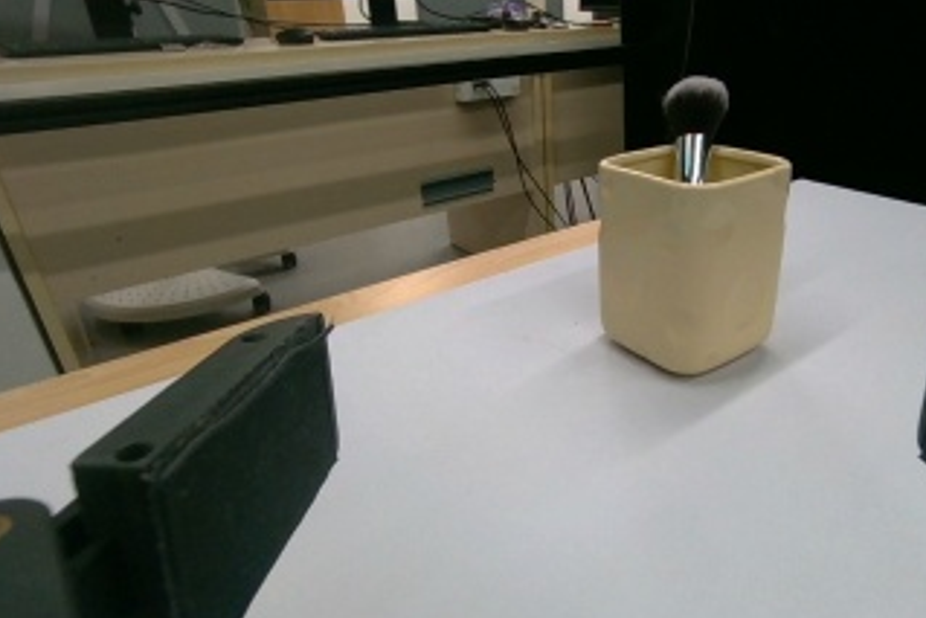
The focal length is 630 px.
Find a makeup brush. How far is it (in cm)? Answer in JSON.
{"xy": [695, 100], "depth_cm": 35.4}
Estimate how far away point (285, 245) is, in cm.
145.1
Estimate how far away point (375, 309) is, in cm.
48.2
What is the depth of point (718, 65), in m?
1.55
